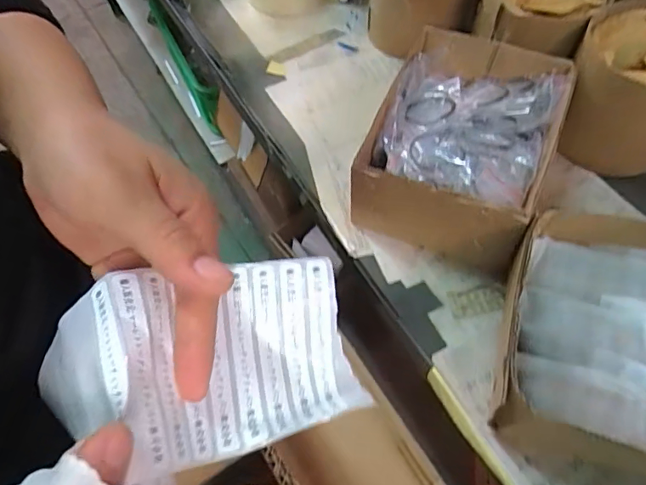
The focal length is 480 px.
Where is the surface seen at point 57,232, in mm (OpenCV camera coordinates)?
(-130, -5, 230)

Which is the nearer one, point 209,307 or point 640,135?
point 209,307

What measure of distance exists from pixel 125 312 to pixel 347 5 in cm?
55.3

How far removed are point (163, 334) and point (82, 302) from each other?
1.58 inches

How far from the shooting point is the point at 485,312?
41.8 centimetres

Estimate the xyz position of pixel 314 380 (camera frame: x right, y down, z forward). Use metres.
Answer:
(-0.004, 0.066, 0.235)

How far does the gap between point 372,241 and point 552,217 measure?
0.514ft

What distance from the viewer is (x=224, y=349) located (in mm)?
223

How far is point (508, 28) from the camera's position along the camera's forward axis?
46.5 centimetres

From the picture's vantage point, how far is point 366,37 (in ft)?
1.948

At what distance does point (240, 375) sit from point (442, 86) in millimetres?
335

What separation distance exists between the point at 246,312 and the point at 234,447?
0.059m

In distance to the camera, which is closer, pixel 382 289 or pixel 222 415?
pixel 222 415

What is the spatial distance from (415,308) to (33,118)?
0.322 meters

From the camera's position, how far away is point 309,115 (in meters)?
0.533

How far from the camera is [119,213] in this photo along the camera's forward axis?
18.0 centimetres

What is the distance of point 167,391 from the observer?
0.194m

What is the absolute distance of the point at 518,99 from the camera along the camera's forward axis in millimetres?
434

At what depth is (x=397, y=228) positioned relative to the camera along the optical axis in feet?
1.454

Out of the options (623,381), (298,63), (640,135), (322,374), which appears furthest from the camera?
(298,63)

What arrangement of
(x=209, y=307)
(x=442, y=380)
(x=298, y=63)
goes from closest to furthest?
(x=209, y=307) → (x=442, y=380) → (x=298, y=63)

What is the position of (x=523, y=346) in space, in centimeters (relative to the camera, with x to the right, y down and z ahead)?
(14.5, 7.5, 35.6)

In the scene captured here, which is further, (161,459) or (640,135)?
(640,135)
